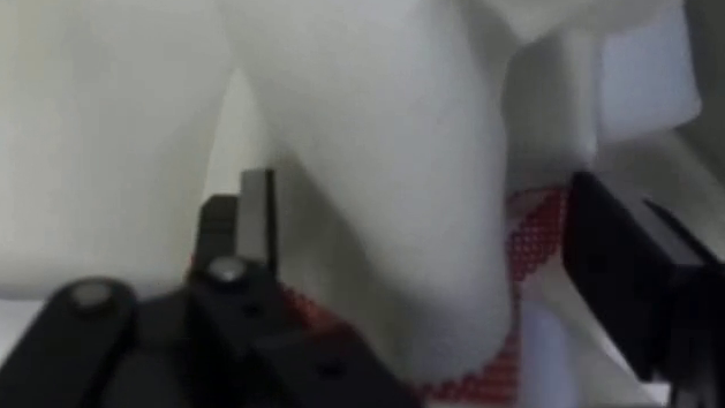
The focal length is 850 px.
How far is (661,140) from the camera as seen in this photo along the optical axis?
7.77 inches

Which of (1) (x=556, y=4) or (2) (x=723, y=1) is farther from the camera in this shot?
(2) (x=723, y=1)

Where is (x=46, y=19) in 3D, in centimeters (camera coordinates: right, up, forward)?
(-6.6, 3.8, 16.8)

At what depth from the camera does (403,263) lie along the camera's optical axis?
15.0 centimetres

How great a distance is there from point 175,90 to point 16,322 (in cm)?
6.0

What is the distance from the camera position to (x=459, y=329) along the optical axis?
15.7cm

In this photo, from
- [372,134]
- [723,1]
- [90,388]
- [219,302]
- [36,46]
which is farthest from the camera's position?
[723,1]

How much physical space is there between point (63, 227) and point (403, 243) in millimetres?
82

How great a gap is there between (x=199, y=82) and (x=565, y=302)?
88 mm

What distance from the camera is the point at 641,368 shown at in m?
0.148

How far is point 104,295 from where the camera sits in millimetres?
111

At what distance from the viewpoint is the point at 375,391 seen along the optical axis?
0.095 metres

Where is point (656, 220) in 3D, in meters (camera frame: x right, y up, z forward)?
(0.050, -0.002, 0.154)

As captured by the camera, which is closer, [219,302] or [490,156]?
[219,302]

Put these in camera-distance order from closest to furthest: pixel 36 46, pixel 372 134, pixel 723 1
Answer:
pixel 372 134 → pixel 36 46 → pixel 723 1

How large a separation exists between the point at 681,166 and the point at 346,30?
0.342 feet

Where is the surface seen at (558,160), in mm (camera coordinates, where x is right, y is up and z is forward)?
(38, 9, 172)

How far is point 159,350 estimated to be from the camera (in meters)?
0.112

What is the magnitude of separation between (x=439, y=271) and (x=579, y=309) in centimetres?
4.1

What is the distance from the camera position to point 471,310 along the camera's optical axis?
155mm

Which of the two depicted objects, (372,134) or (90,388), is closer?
(90,388)

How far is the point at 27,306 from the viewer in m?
0.181

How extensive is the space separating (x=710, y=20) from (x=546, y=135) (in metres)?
0.056
